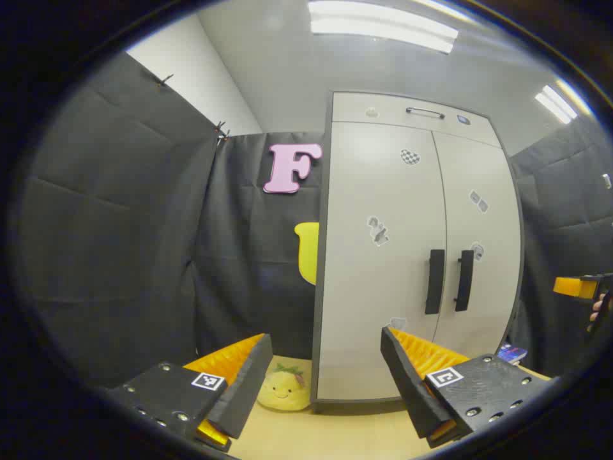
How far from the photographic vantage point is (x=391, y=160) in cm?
43.1

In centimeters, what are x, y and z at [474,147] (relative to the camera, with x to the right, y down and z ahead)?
(48.7, -28.2, 40.0)

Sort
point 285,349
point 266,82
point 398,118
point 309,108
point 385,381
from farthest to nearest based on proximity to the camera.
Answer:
point 309,108, point 266,82, point 285,349, point 398,118, point 385,381

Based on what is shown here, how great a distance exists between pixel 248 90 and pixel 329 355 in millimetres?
2848

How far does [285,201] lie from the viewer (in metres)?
1.070

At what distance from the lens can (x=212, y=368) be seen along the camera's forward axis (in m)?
0.082

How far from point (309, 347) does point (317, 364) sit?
637mm

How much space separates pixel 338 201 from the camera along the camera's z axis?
0.438 m

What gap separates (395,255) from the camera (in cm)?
40.6

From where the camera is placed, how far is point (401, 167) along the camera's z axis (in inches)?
16.75

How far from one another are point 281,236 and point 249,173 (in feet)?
1.528

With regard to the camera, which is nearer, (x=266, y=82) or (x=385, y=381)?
(x=385, y=381)

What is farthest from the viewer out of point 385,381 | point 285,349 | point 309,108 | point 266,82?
point 309,108

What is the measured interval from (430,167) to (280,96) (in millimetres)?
2445

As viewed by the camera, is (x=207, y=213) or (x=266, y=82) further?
(x=266, y=82)

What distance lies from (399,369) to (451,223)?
435mm

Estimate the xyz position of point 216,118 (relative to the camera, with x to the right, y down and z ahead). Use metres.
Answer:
(-0.912, -1.238, 1.582)

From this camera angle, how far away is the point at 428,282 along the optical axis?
1.263 ft

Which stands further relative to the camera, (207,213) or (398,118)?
(207,213)

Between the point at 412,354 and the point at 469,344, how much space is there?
518mm

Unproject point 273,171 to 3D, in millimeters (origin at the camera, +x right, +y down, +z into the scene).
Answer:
(-193, -380, 1120)

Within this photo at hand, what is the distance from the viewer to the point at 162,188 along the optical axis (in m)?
0.788

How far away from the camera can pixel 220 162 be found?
3.677 feet
